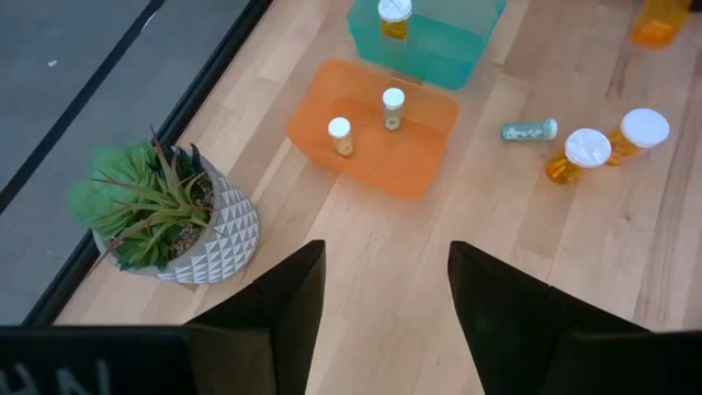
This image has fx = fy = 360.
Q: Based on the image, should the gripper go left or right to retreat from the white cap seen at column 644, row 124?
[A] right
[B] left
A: B
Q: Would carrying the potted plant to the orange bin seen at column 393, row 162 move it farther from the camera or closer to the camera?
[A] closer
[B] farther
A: B
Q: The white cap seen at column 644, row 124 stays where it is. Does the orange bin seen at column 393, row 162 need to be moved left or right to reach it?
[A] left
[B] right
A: B
